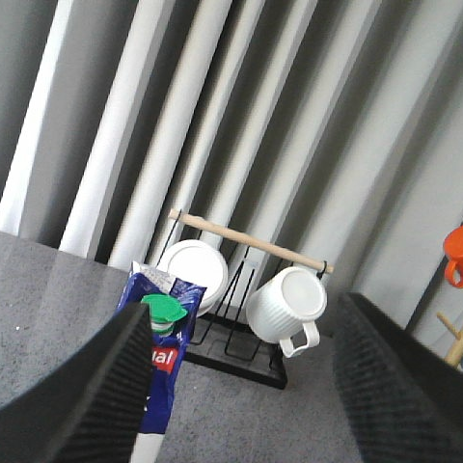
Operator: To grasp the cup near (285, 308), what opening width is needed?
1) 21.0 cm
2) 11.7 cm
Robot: 2
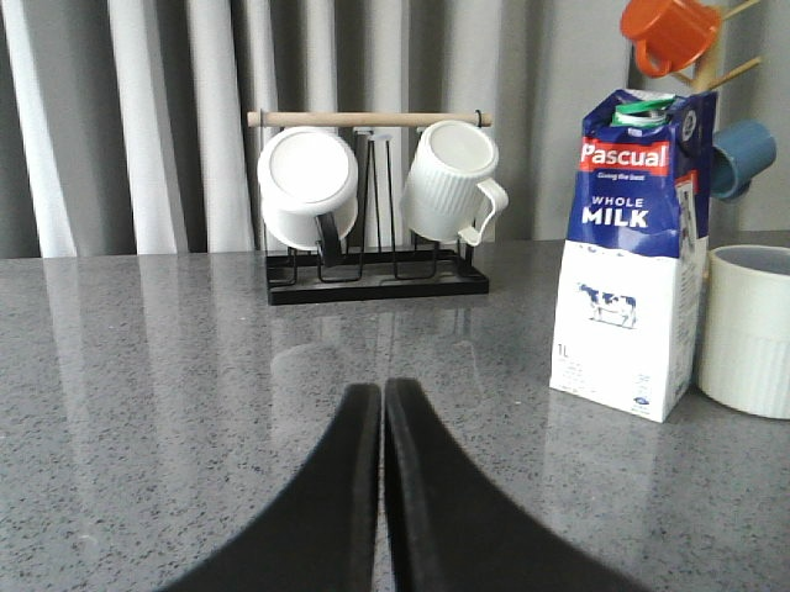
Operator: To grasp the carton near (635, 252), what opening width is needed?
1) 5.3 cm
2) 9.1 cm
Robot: 2
